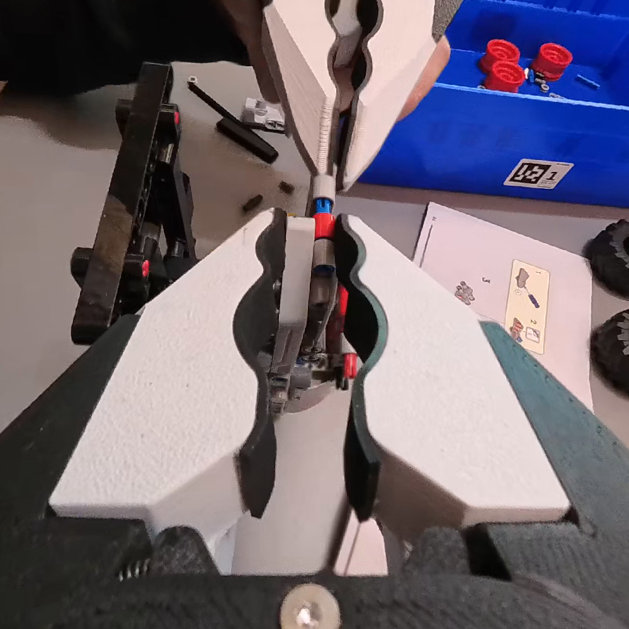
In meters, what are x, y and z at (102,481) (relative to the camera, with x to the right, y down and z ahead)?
(-0.028, 0.021, 0.068)

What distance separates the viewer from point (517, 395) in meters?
0.08

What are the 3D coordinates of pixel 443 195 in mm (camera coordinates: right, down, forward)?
(100, -94, 385)

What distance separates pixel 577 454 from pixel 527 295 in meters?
0.30

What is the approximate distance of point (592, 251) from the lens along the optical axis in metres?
0.37

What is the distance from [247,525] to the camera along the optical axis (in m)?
0.26

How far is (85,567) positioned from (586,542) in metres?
0.06

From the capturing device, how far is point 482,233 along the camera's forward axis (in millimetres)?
371

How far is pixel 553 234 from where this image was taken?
1.256 ft

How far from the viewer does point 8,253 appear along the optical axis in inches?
12.13

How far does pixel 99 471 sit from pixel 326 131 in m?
0.12

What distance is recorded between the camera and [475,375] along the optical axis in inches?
3.30

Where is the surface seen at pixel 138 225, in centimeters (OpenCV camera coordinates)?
(-4.5, -2.4, 12.7)

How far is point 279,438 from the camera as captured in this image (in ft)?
0.93

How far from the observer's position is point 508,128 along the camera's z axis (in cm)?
31.8
